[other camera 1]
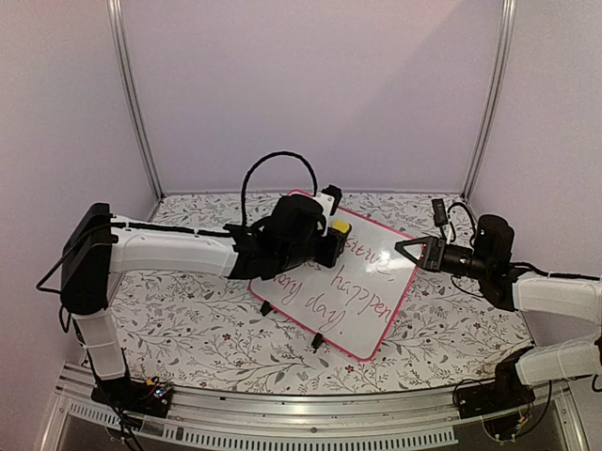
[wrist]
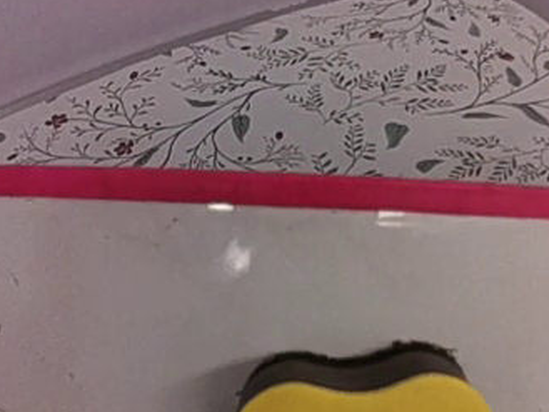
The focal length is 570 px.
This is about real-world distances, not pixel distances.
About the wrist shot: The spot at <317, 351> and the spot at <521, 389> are 38 millimetres apart.
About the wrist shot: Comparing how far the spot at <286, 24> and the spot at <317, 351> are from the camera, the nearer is the spot at <317, 351>.
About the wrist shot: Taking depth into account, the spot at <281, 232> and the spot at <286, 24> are 479 millimetres apart.
